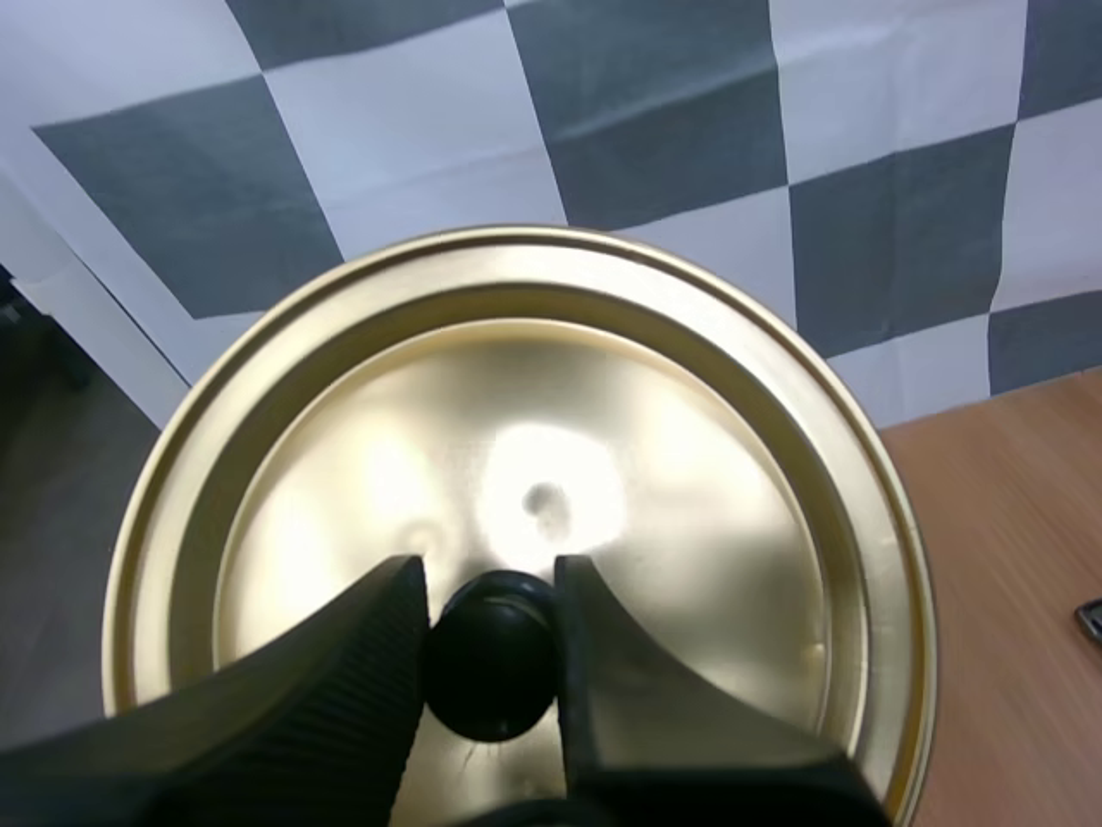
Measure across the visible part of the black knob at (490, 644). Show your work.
Physical span ≈ 2.8 cm
Edge pixels: (490, 572), (490, 741)
Span in the image = 741 - 572 = 169 px
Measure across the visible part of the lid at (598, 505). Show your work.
Physical span ≈ 16.4 cm
Edge pixels: (156, 444), (922, 551)
Span in the image = √((922 - 156)² + (551 - 444)²) = 773 px
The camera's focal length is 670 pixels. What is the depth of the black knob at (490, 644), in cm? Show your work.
Distance from the camera = focal length × physical span / span in the image = 670 × 2.8 / 169 = 11.1 cm
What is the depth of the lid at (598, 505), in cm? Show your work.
Distance from the camera = focal length × physical span / span in the image = 670 × 16.4 / 773 = 14.2 cm
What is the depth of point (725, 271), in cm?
48.9
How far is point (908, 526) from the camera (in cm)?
13.6
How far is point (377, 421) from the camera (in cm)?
15.5
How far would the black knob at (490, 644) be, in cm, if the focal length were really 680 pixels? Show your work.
Distance from the camera = focal length × physical span / span in the image = 680 × 2.8 / 169 = 11.3 cm
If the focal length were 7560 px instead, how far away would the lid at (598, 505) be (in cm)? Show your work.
Distance from the camera = focal length × physical span / span in the image = 7560 × 16.4 / 773 = 160.4 cm
